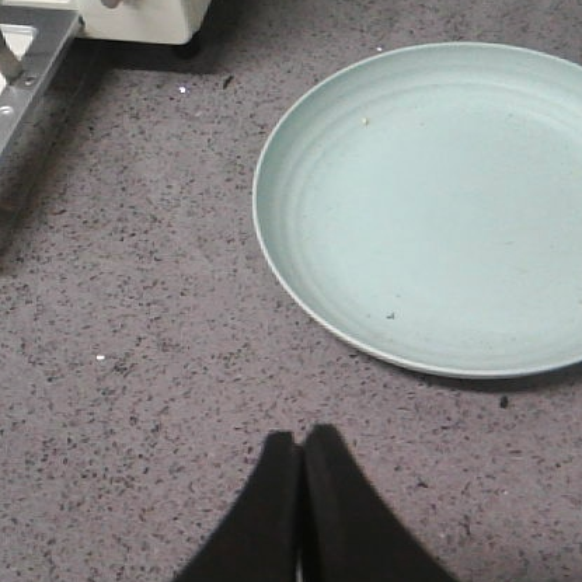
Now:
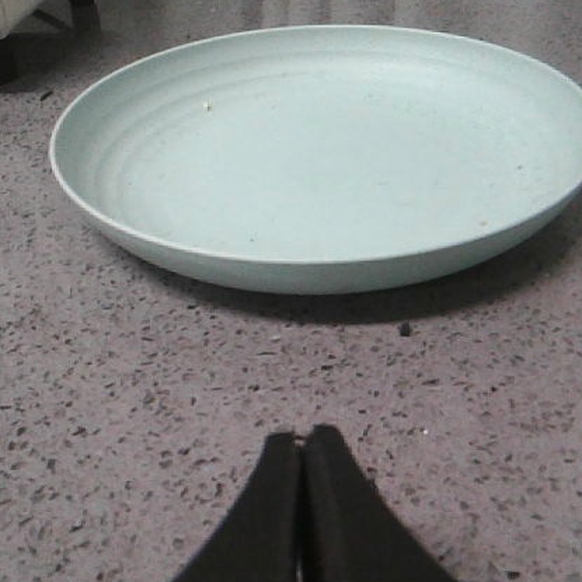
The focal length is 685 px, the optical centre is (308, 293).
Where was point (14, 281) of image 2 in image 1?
[229, 312]
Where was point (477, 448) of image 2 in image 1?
[537, 511]
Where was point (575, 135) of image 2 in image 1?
out of view
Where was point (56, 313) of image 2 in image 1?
[261, 348]
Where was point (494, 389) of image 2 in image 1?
[558, 465]
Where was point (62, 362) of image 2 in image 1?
[269, 395]
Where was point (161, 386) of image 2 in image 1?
hidden
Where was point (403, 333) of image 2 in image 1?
[502, 404]
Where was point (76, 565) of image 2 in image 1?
hidden
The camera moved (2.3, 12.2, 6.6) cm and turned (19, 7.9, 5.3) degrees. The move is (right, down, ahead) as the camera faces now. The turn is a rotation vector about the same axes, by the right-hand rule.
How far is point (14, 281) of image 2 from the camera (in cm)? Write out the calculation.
Match in image 1: (229, 312)
Lens distortion: small
Without the rotation = (229, 312) rotated by (-19, -7.9, -5.3) degrees = (135, 567)
Shift in y = 567 - 281 = 286 px
Pixels from centre = 567 - 293 = 274 px
Depth = (focal length * move down - pixels from centre * move ahead) / shift = (685 * 12.2 - 274 * 6.6) / 286 = (8357 - 1808.4) / 286 = 6548.6 / 286 = 22.9 cm
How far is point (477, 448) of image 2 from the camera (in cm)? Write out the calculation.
Match in image 1: (537, 511)
Lens distortion: small
Without the rotation = (537, 511) rotated by (-19, -7.9, -5.3) degrees = (498, 763)
Shift in y = 763 - 448 = 315 px
Pixels from centre = 763 - 293 = 470 px
Depth = (focal length * move down - pixels from centre * move ahead) / shift = (685 * 12.2 - 470 * 6.6) / 315 = (8357 - 3102) / 315 = 5255 / 315 = 16.7 cm
